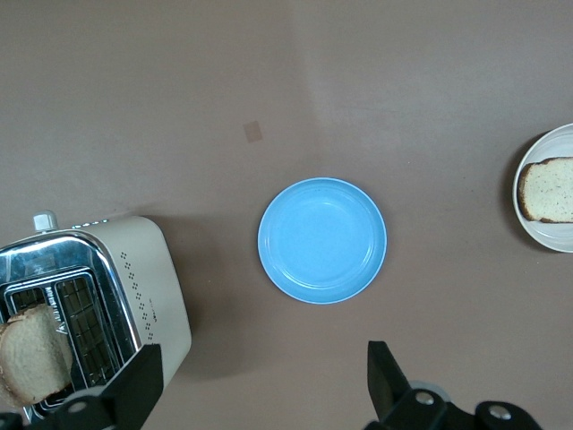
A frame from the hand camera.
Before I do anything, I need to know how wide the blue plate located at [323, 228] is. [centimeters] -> 19.8 cm
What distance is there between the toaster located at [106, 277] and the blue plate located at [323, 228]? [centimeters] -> 30.9 cm
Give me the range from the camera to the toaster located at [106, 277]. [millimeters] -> 383 mm
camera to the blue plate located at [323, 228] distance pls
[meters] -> 0.547 m
